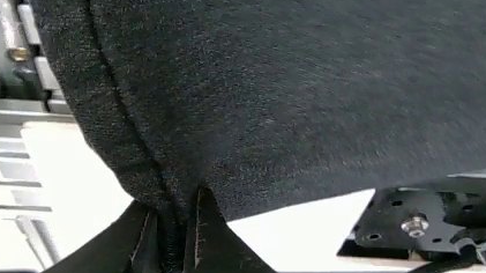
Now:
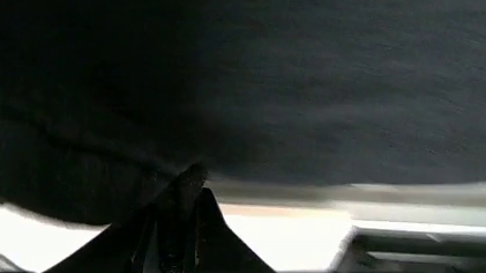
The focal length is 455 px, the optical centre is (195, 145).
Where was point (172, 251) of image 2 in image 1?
moved
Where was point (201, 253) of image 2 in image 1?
on the gripper
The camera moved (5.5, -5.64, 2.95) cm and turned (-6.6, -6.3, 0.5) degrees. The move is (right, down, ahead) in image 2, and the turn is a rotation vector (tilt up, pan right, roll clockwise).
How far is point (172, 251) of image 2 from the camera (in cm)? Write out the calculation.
Same point in image 1: it moved, so can't triangulate
Depth by eye ≈ 12.6 cm
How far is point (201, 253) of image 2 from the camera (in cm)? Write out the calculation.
Same point in image 1: it moves with the camera, so can't triangulate
Depth by eye ≈ 8.9 cm
